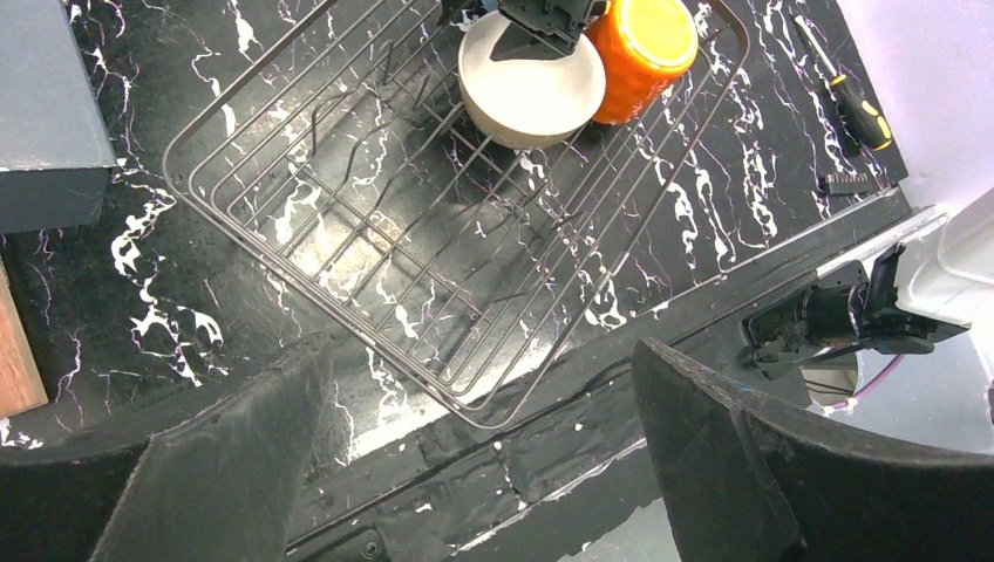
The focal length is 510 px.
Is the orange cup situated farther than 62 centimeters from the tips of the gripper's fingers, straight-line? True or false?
False
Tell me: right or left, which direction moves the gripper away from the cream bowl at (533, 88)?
left
